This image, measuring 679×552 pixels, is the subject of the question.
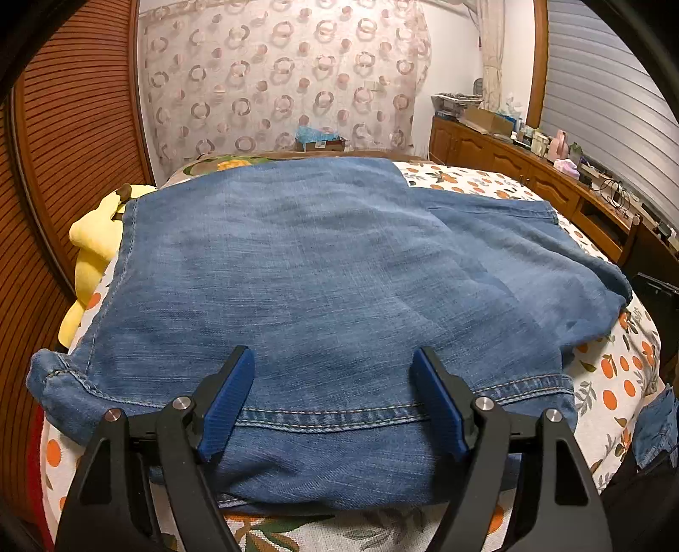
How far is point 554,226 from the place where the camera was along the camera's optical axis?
0.274 metres

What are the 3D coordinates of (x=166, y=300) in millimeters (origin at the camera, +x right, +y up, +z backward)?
(-83, -8, -112)

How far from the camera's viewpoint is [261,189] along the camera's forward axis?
0.170 meters

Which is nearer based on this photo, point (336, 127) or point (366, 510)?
point (366, 510)

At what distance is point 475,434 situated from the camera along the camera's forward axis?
0.194 ft

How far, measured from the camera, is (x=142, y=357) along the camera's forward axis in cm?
9.4

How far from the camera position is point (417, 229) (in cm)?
16.7

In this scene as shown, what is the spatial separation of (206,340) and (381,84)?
85.98 inches

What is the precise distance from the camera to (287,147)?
1.819m

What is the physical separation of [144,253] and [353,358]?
14.3 cm

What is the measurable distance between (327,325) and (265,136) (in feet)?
6.675

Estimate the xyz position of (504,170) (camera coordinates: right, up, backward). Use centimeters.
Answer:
(106.7, 71.2, -125.8)

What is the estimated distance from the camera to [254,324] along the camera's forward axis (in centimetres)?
11.5

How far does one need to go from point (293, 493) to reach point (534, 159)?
66.50 inches

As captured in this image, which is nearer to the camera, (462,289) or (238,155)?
(462,289)

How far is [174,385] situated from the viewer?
90 millimetres

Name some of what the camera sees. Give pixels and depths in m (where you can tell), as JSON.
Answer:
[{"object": "orange-print bedspread", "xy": [611, 374]}, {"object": "yellow plush toy", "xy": [91, 255]}, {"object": "patterned curtain", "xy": [280, 81], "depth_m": 1.456}]

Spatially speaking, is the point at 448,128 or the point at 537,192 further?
the point at 448,128
